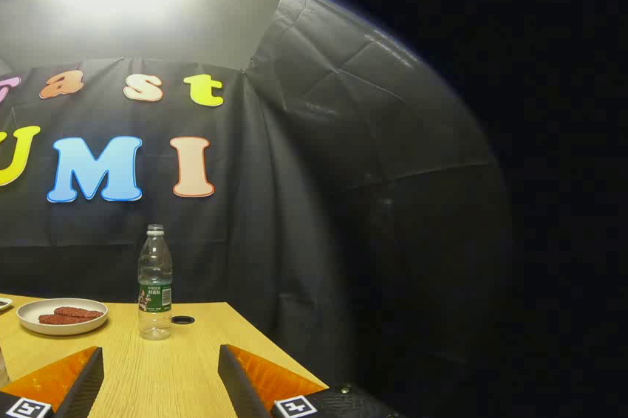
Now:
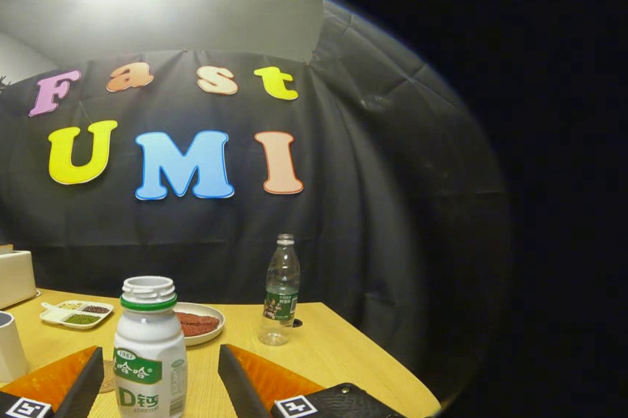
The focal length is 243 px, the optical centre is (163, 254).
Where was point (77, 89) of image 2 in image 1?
[14, 95]
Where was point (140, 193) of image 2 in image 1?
[51, 196]
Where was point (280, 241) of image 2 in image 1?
[150, 231]
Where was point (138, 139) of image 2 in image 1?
[56, 144]
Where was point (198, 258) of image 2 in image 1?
[103, 260]
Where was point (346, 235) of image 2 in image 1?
[257, 236]
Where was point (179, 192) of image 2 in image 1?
[88, 195]
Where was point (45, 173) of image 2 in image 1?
out of view
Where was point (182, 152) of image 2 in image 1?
[95, 157]
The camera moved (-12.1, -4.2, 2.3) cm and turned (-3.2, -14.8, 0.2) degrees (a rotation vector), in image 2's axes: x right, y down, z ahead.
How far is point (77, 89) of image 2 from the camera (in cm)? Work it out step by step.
In image 1: (14, 95)
Lens distortion: too large to triangulate
Depth by eye ≈ 94.7 cm
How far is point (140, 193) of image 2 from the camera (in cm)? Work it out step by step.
In image 1: (51, 196)
Lens distortion: too large to triangulate
Depth by eye ≈ 91.5 cm
